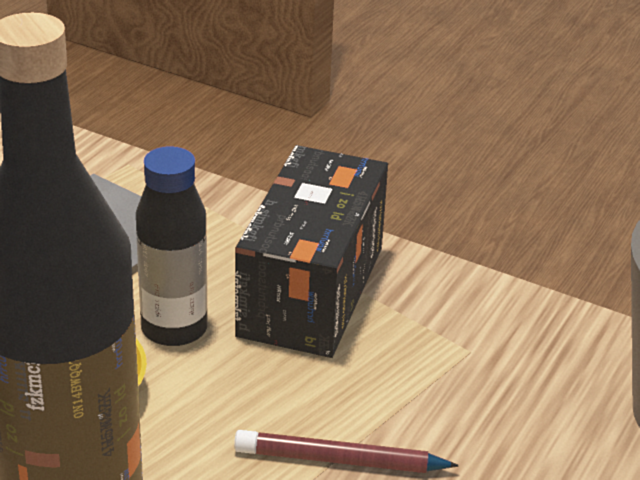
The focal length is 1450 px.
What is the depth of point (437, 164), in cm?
223.4
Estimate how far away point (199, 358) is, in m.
0.90
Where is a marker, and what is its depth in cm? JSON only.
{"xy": [339, 452], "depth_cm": 82.1}
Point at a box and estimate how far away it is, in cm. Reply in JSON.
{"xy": [310, 251], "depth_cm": 87.2}
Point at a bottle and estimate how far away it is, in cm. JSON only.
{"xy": [171, 250], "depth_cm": 86.3}
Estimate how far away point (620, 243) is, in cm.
208.2
